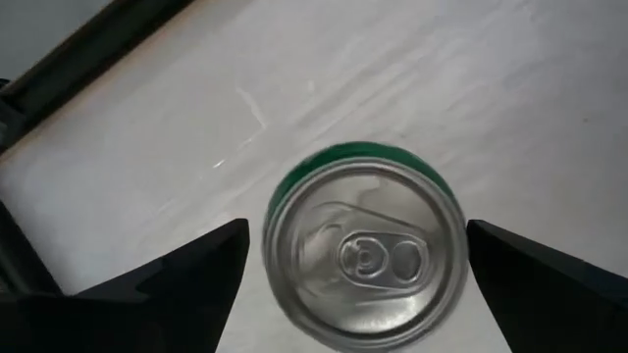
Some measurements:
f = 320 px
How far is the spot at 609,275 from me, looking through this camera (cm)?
6.5 centimetres.

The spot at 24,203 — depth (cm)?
22.9 centimetres.

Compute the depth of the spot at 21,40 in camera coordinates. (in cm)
22.7 centimetres.

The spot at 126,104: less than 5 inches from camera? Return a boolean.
False

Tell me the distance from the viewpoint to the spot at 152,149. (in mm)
220 millimetres.

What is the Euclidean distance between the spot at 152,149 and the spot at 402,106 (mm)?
172 millimetres.

